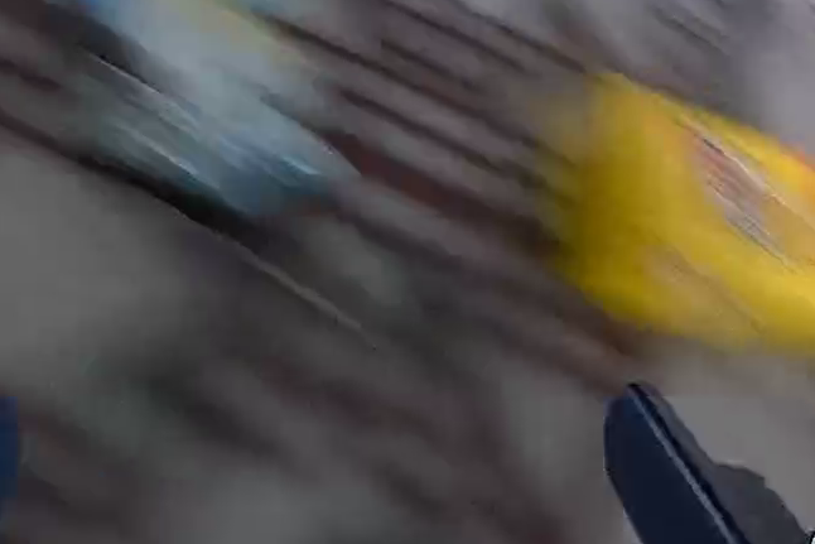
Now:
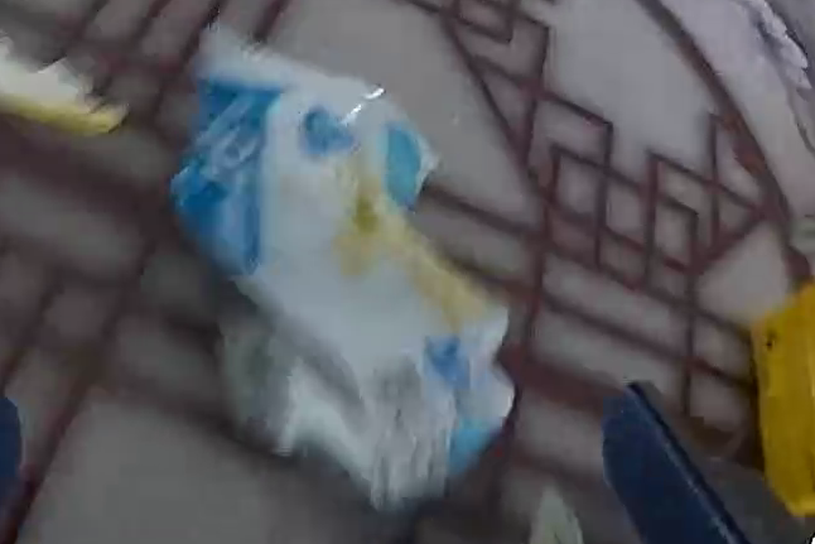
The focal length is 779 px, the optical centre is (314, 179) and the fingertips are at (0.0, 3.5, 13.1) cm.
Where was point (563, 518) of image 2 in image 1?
[395, 280]
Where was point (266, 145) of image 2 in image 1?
out of view
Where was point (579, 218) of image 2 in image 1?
[417, 59]
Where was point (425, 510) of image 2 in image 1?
[269, 252]
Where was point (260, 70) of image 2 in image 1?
out of view
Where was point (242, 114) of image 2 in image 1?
out of view
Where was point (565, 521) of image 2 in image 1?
[397, 284]
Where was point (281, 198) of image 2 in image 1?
[156, 4]
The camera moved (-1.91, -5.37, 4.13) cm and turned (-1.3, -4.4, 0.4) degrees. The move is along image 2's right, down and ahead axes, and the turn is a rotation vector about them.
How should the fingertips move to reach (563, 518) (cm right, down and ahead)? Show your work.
Match in image 1: (395, 280)
Lens distortion: too large to triangulate
Depth by eye ≈ 15.2 cm
Right of the camera ≈ 5.4 cm
Down from the camera ≈ 7.4 cm
From the fingertips = (right, down, depth) - fingertips = (5.4, 7.4, 15.2) - (0.0, 3.5, 13.1) = (5.4, 3.9, 2.1) cm
Is that point where the fingertips would close? no
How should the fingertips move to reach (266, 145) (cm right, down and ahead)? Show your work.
Match in image 1: out of view, so can't triangulate
Depth by eye ≈ 14.1 cm
Right of the camera = (x - centre x) * depth / focal length = (266 - 314) * 14.1 / 779 = -0.9 cm
Down from the camera = (y - centre y) * depth / focal length = (145 - 179) * 14.1 / 779 = -0.6 cm
From the fingertips = (right, down, depth) - fingertips = (-0.9, -0.6, 14.1) - (0.0, 3.5, 13.1) = (-0.9, -4.1, 1.0) cm
Is that point where the fingertips would close? no
